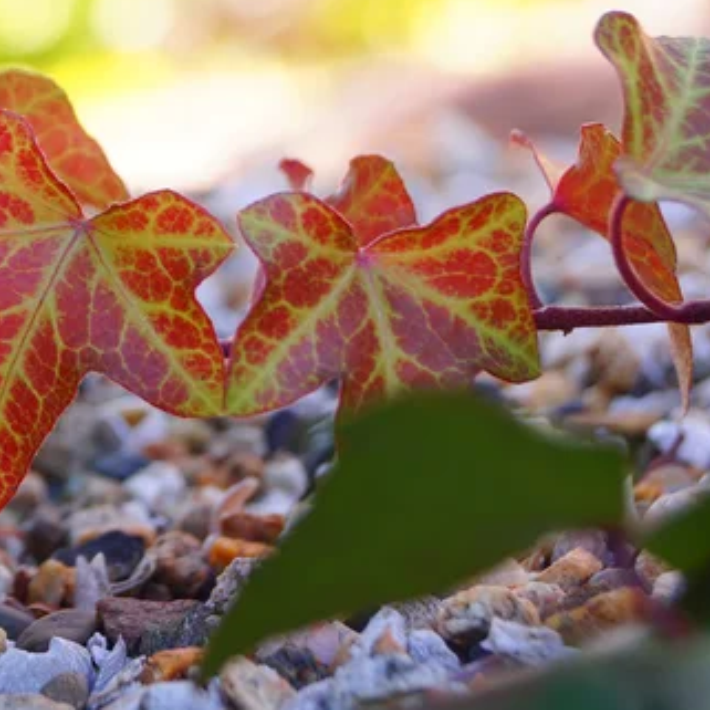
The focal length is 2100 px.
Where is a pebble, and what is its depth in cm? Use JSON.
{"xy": [142, 618], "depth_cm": 26.3}
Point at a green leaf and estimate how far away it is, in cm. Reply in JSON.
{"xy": [421, 514], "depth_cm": 18.5}
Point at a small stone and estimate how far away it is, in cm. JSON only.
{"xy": [481, 613], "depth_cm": 23.7}
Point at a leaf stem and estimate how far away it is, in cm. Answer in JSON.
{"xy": [653, 317], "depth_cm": 24.6}
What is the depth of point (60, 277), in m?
0.25
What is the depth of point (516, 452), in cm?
18.3
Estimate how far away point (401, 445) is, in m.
0.18
